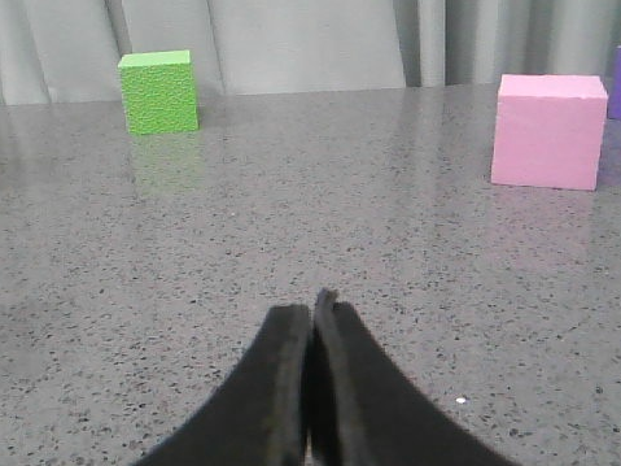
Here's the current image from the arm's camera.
- Length of the straight line joining the surface at [587, 11] and the surface at [340, 355]?
[A] 38 centimetres
[B] 67 centimetres
[C] 118 centimetres
[D] 207 centimetres
- B
- I want to know how far the surface at [47, 25] is from the camera.
[A] 33 centimetres
[B] 64 centimetres
[C] 18 centimetres
- B
- So how far away from us is the surface at [587, 11] in this picture?
[A] 128 centimetres
[B] 65 centimetres
- B
